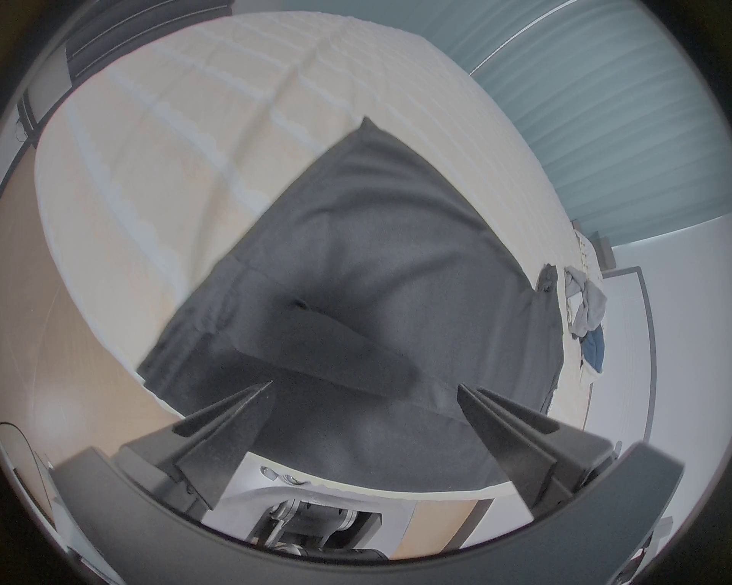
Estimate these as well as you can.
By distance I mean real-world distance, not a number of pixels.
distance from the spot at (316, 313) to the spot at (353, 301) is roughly 2.6 cm
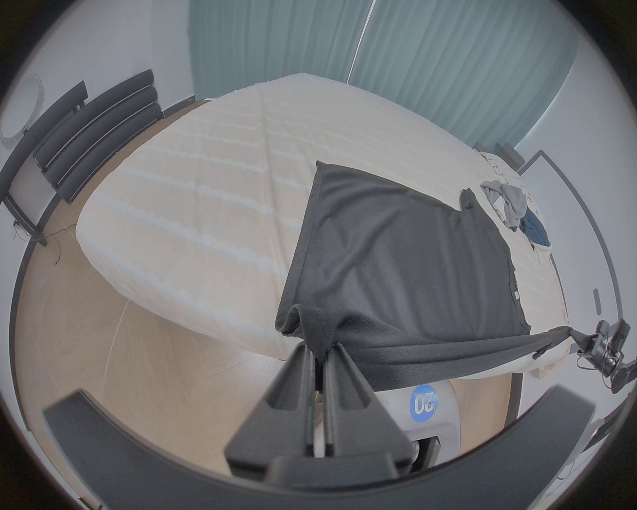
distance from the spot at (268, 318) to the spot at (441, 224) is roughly 35.7 cm
